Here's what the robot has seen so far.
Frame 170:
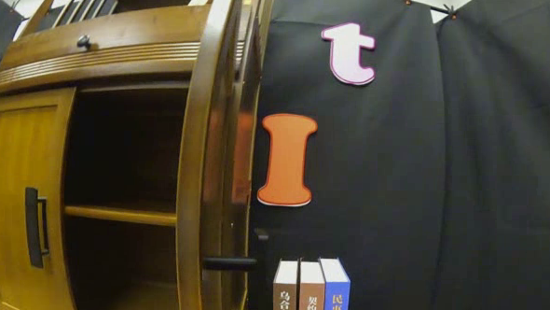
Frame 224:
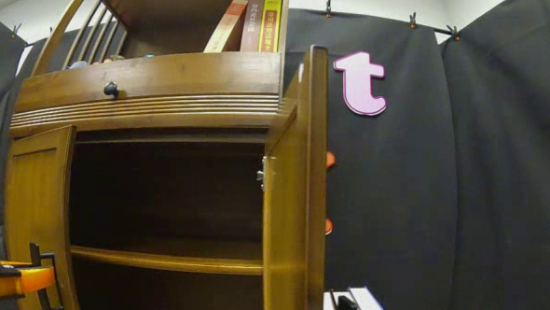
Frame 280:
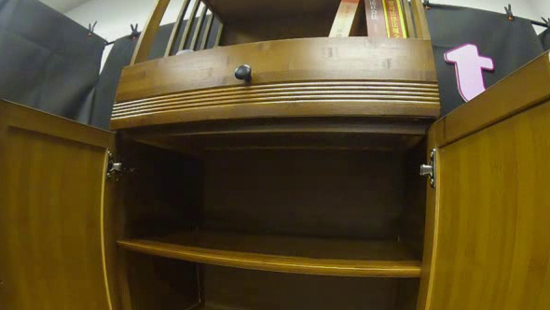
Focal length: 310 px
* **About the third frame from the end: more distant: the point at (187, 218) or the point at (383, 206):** point at (383, 206)
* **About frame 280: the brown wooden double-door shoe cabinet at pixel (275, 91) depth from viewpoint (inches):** 17
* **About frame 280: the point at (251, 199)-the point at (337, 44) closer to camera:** point at (337, 44)
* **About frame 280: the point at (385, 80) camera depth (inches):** 16
